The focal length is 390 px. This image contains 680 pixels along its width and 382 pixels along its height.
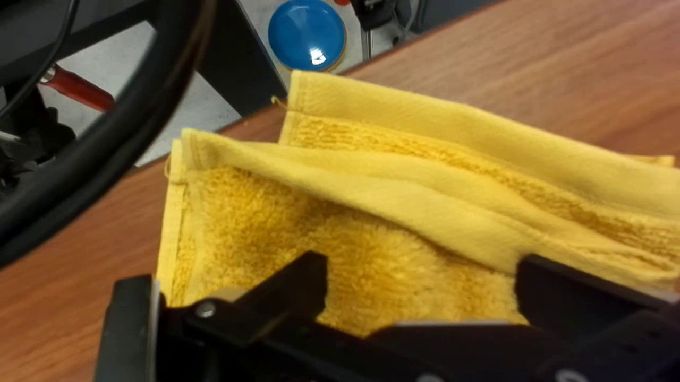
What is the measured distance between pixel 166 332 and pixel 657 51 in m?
0.189

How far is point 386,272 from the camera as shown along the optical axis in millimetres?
146

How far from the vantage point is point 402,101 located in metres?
0.144

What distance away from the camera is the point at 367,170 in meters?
0.148

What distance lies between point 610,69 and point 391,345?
0.137 m

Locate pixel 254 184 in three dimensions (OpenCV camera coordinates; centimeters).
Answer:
(-3.4, -0.3, 15.2)

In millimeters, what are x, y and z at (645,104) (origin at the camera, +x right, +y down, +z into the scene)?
(111, -33, 143)

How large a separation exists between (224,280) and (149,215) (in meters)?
0.041

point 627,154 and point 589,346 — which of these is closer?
point 589,346

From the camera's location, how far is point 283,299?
10.4cm

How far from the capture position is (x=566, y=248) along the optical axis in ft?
0.451

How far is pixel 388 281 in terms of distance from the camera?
146 mm

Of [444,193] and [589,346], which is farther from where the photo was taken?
[444,193]

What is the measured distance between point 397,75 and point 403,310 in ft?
0.297

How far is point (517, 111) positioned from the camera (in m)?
0.148

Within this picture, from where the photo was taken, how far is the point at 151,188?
15.7cm

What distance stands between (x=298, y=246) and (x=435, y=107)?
0.241 feet

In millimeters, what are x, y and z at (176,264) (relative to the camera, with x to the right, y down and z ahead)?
(-63, 27, 148)

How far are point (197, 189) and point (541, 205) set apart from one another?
13.1cm

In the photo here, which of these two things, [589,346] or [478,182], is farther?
[478,182]

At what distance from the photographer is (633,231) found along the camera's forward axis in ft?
0.457
